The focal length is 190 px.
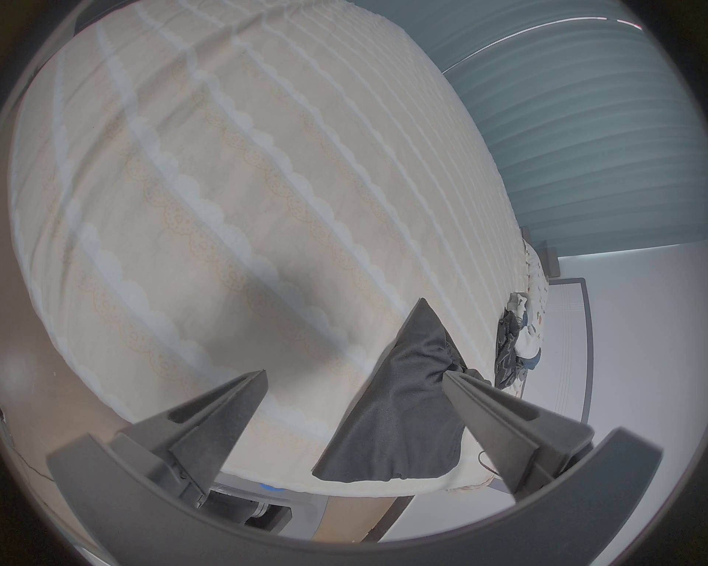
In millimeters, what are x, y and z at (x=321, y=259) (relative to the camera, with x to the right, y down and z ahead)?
(-27, -20, 162)

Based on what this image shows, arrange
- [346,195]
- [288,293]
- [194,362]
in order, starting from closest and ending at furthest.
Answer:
[194,362]
[288,293]
[346,195]

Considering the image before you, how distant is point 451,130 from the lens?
0.420 metres

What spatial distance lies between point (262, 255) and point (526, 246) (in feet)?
5.109

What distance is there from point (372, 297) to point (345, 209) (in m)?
0.093

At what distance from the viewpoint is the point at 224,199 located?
115 millimetres

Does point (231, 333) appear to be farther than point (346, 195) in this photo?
No

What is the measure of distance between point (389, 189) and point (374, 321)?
0.160m

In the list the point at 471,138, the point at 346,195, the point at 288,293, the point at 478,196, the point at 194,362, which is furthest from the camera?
the point at 471,138

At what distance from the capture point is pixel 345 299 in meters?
0.174

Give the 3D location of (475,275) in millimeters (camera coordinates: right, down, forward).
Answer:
(266, -17, 373)

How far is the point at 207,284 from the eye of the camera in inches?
4.21

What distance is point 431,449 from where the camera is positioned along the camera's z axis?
22.6 centimetres

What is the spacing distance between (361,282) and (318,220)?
0.233ft

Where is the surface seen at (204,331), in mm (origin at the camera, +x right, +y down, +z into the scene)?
(-97, 31, 103)

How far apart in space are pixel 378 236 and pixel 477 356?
368mm

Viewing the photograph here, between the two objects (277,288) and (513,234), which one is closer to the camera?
(277,288)

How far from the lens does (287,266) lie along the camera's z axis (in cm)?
14.3

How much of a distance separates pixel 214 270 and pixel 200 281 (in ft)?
0.038

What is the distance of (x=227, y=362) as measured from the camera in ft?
0.362

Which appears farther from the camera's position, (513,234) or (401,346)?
(513,234)

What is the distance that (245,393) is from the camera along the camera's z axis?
0.071 m

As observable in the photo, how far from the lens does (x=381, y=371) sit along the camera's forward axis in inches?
7.12
